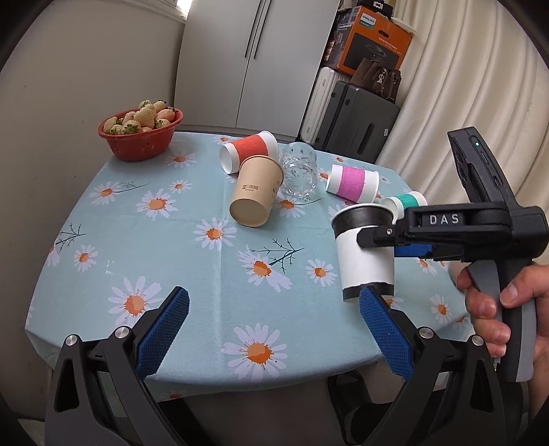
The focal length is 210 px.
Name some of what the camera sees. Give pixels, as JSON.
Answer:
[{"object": "pale wall", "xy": [62, 86]}]

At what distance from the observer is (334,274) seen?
0.266 meters

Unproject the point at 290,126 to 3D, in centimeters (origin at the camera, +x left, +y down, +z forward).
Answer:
(-11.5, -82.2, 154.2)

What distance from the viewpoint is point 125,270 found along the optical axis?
7.63 inches

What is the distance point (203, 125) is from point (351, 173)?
1.463 meters

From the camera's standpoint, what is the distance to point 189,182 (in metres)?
0.327

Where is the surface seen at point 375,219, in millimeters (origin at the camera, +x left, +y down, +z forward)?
(-98, -11, 193)

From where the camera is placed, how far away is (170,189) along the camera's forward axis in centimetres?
30.4

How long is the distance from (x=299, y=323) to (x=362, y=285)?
7.9 cm

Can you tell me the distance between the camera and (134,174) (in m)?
0.308

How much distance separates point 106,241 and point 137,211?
6.7 centimetres

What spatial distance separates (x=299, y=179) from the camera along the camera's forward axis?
343 mm

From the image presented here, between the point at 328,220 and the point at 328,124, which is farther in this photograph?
the point at 328,124

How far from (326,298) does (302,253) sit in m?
0.070

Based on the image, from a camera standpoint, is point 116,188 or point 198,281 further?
point 116,188

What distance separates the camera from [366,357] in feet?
0.628

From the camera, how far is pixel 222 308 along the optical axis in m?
0.200

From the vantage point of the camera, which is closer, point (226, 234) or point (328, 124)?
point (226, 234)
